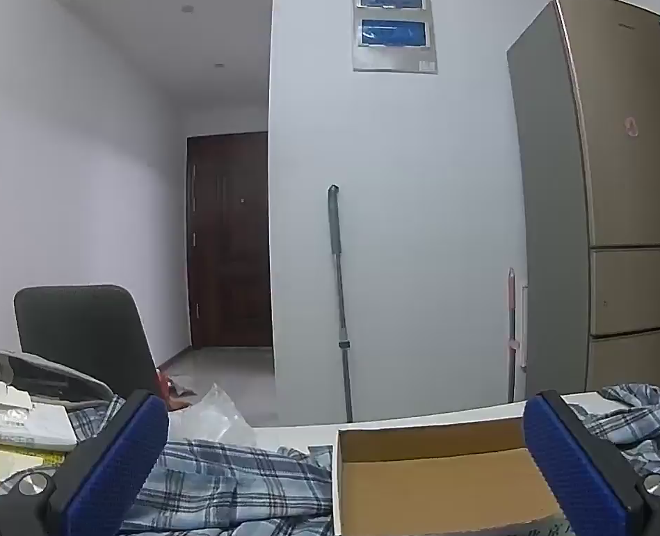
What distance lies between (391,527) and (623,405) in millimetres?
429

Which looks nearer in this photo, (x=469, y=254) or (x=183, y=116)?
(x=469, y=254)

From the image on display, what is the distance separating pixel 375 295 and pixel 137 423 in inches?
56.66

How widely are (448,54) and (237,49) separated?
1.927 meters

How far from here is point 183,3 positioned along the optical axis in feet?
6.826

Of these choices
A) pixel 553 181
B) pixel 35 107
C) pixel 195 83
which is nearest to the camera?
pixel 553 181

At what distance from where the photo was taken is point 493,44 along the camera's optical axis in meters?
1.487

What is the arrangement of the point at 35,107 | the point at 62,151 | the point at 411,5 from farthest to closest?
the point at 62,151
the point at 35,107
the point at 411,5

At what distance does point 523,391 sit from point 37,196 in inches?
96.23

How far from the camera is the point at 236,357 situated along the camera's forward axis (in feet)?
12.767

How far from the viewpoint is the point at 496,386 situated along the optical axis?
1508 millimetres

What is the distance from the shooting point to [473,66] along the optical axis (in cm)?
149.1

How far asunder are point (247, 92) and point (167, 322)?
224.7cm

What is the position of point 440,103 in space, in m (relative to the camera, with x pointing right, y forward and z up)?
(0.415, 1.499, 0.623)

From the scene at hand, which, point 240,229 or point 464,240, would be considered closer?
point 464,240

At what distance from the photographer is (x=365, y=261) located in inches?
59.55

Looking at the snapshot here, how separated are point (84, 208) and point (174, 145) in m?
1.743

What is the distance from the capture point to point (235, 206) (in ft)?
13.630

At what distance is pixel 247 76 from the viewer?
336.5 centimetres

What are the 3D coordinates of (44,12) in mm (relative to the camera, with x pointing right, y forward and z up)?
(-1543, 1598, 1362)

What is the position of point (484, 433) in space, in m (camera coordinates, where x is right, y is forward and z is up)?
(0.167, 0.419, -0.181)

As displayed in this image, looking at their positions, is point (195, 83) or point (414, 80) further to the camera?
point (195, 83)

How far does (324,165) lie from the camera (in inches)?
59.52
